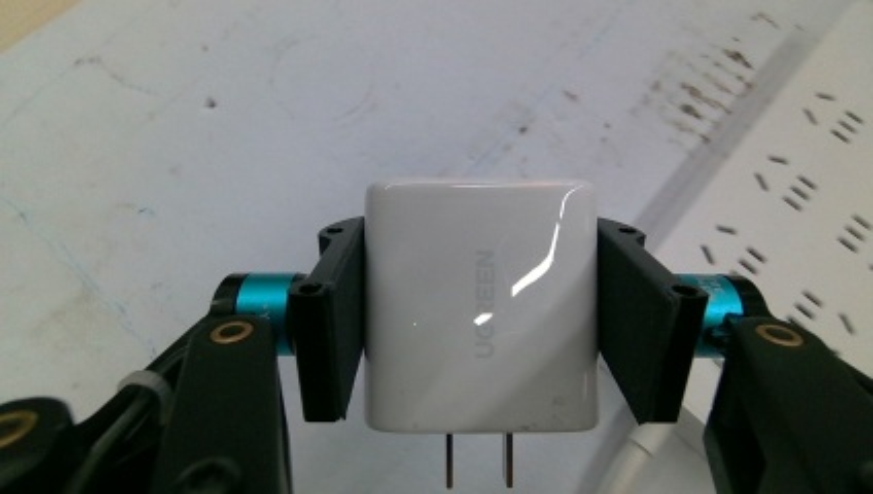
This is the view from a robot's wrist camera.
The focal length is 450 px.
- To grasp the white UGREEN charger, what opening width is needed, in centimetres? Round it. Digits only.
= 5
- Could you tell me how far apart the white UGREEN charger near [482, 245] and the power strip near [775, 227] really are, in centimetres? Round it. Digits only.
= 15
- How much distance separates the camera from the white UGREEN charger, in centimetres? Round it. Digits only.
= 9
